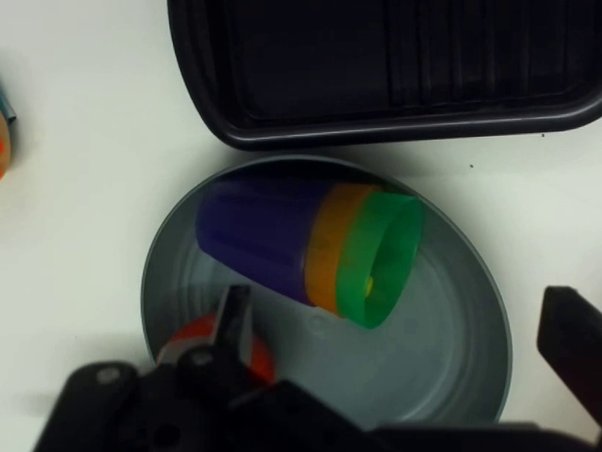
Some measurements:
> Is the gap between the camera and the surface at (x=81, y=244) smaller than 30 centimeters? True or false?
false
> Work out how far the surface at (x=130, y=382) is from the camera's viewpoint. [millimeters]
106
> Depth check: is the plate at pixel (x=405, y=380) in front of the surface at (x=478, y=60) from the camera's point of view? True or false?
false
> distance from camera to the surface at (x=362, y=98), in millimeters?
325
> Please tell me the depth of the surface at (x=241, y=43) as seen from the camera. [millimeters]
341
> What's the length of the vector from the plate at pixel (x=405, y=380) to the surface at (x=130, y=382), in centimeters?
29
